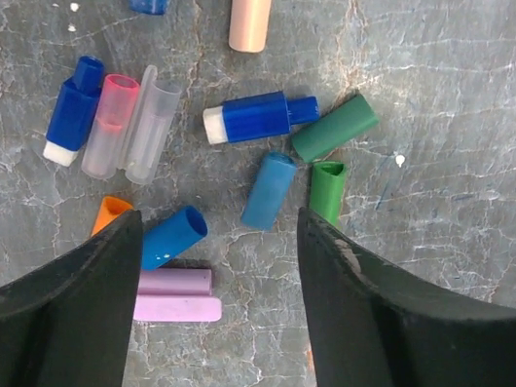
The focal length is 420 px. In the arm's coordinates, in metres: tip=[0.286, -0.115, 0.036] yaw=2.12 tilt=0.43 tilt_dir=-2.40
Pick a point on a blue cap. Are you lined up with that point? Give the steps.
Blue cap: at (276, 171)
Spot straight below the gripper: (225, 182)
Gap right in the picture ~ 0.021 m
Gap up in the picture ~ 0.011 m
Picture right, in the arm's axes = (cos(yaw), sin(yaw)) = (cos(2.12), sin(2.12)) = (-0.522, 0.853)
Picture up, in the arm's axes = (-sin(yaw), cos(yaw)) = (-0.853, -0.522)
Move = gap right * picture right + gap up * picture up = 0.021 * (-0.522, 0.853) + 0.011 * (-0.853, -0.522) = (-0.020, 0.012) m
Goal = tip + move = (0.286, -0.115) + (-0.020, 0.012) = (0.266, -0.103) m
Length of the move = sqrt((-0.020)**2 + 0.012**2) = 0.023 m
Lined up (within 0.02 m)? 0.023 >= 0.02, so no
